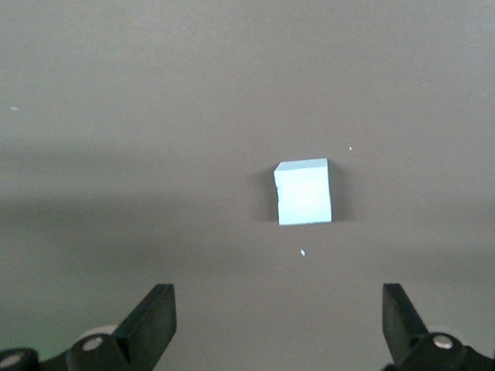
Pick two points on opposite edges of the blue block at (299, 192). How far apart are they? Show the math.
Actual span ≈ 5.7 cm
Edge pixels: (277, 194), (330, 190)
Span in pixels = √((330 − 277)² + (194 − 190)²) = 53 px
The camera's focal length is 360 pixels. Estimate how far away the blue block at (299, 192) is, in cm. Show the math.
Distance = focal length × actual span / span in pixels = 360 × 5.7 / 53 = 38.7 cm
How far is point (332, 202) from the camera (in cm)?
44.8
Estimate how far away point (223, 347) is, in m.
0.500
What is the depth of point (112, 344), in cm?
10.6
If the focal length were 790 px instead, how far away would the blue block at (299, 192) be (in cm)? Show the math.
Distance = focal length × actual span / span in pixels = 790 × 5.7 / 53 = 85.0 cm
